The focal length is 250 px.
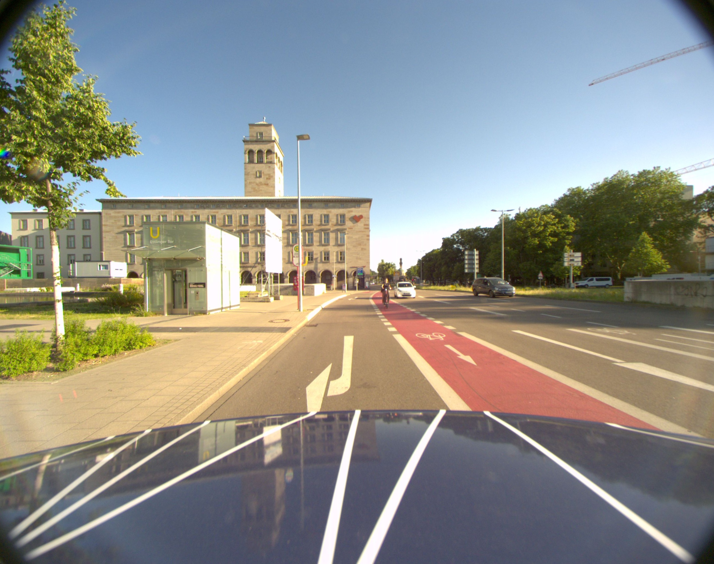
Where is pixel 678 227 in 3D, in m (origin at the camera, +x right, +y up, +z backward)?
(62.56, 11.14, -48.94)

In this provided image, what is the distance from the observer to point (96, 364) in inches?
188

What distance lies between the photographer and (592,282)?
44.3 meters

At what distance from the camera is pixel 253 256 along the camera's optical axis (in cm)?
5570

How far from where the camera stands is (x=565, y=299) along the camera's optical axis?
51.9ft

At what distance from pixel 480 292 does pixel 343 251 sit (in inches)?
1501

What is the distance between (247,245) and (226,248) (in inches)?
1831

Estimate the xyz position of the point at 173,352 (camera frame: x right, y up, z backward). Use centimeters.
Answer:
(-433, -158, -585)

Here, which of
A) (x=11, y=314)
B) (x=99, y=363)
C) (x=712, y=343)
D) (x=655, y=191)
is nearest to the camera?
(x=99, y=363)

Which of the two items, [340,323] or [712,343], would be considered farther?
[340,323]

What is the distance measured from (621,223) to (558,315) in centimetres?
6010

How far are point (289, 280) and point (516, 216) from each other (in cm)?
7276

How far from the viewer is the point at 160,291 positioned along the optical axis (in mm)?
11297

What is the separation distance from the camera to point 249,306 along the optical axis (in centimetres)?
1619

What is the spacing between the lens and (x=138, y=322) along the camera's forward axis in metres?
10.2

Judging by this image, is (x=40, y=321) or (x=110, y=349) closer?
(x=110, y=349)

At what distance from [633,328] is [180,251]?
1706cm

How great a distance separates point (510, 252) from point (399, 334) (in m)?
56.2

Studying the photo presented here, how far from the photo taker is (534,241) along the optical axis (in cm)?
4920

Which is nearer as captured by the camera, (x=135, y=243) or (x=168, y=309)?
(x=168, y=309)

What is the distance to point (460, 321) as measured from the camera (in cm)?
994

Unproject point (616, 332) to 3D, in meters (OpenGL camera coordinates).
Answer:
(7.42, -1.37, -7.20)

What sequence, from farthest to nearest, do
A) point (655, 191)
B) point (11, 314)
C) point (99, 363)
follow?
point (655, 191) → point (11, 314) → point (99, 363)
